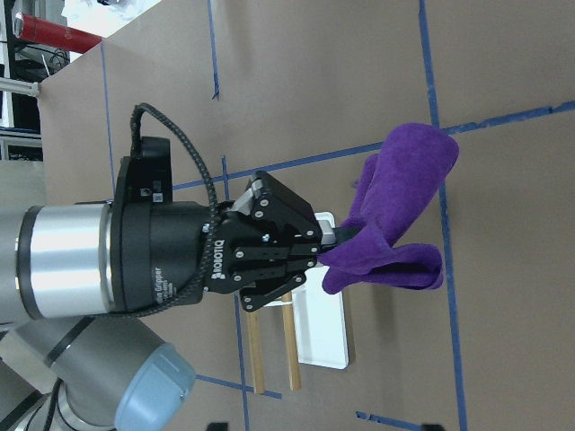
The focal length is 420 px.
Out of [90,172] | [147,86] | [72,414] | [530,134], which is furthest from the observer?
[90,172]

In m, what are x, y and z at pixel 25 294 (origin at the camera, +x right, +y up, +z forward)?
(-0.158, -0.049, 0.249)

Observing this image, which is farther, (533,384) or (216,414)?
(216,414)

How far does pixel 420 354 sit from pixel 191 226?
1.394 feet

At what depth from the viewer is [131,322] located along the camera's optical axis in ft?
1.21

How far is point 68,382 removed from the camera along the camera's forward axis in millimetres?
353

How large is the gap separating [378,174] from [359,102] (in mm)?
300

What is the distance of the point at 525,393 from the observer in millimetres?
492

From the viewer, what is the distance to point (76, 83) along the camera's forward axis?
3.771 feet

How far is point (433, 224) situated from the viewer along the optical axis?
0.55 m

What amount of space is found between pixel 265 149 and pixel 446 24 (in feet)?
1.12

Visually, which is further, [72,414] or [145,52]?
[145,52]

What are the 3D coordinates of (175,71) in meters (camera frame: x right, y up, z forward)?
(-0.238, 0.301, 0.876)

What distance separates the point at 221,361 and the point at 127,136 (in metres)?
0.57

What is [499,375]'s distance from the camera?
50.8 centimetres

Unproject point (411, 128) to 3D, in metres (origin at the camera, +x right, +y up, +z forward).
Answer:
(0.100, 0.069, 0.336)

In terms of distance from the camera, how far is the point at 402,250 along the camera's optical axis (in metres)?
0.30

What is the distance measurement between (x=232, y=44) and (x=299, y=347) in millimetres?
556

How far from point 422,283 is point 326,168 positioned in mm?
348

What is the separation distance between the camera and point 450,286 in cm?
54.1

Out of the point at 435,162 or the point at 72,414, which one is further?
the point at 72,414

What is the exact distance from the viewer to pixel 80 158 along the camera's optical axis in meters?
1.16

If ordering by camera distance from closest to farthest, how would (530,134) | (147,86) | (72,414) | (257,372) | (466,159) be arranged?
(72,414) < (530,134) < (466,159) < (257,372) < (147,86)
